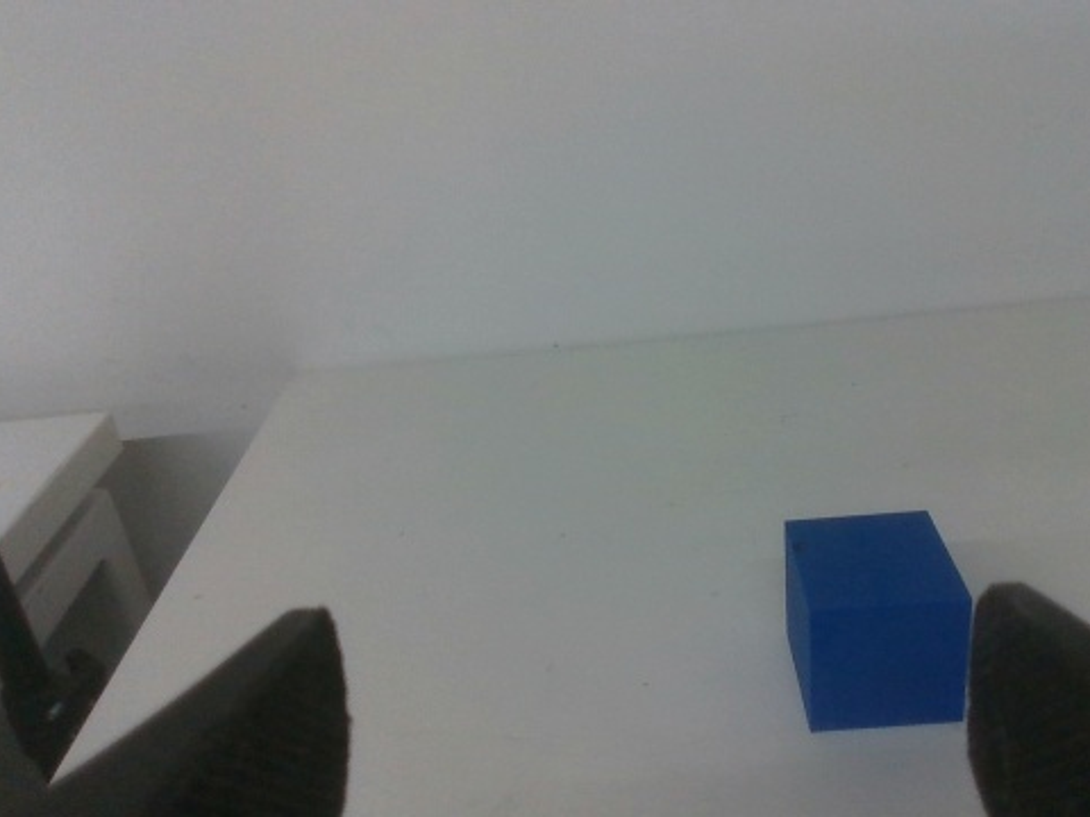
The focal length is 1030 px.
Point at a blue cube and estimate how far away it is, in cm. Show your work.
Location: (877, 600)
Opposite edges: (872, 517), (886, 725)
Size in the image = √((886 − 872)² + (725 − 517)²) = 208 px
Actual size ≈ 7.0 cm
Distance = focal length × actual size ÷ size in the image = 1030 × 7.0 ÷ 208 = 34.7 cm
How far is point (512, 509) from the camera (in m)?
0.496
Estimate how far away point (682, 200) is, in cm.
61.3
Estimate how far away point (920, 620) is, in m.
0.326
